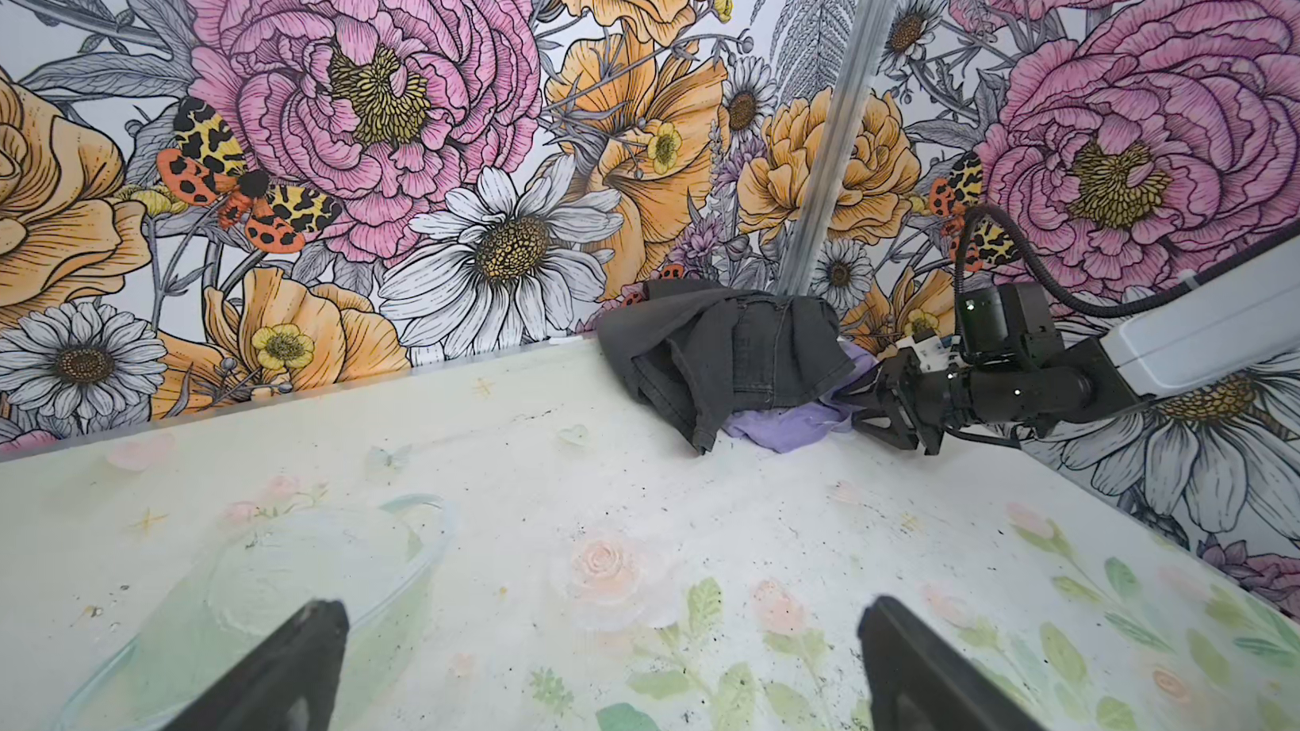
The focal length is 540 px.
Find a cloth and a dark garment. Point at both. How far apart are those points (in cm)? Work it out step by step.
Cloth: at (778, 430), depth ≈ 64.2 cm
Dark garment: at (710, 350), depth ≈ 65.1 cm
Difference across the image ≈ 12.0 cm
Depth difference = 65.1 - 64.2 = 0.9 cm
Distance = sqrt(difference across the image^2 + depth difference^2) = sqrt(12.0^2 + 0.9^2) = 12.0 cm
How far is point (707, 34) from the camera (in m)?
0.714
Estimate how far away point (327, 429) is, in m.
0.569
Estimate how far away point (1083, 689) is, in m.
0.426
